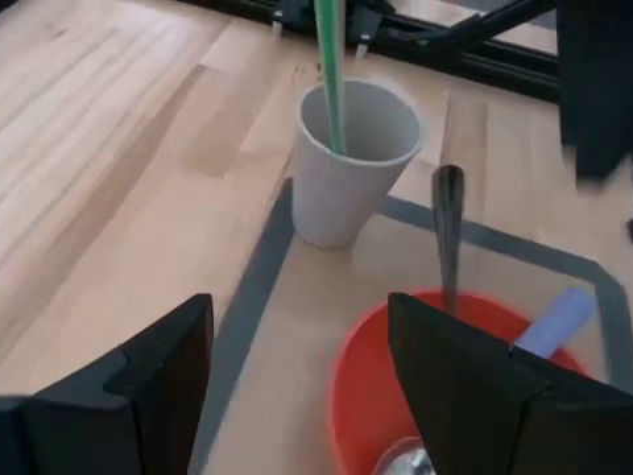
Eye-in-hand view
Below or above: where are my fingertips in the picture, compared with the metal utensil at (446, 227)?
The fingertips appear below the metal utensil at (446, 227) in the picture.
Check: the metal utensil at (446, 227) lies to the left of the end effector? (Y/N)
N
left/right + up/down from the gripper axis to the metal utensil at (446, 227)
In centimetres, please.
You'd move 9.5 centimetres right and 2.1 centimetres down.
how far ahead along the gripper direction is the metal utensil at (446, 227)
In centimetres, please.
14.0 centimetres or so.
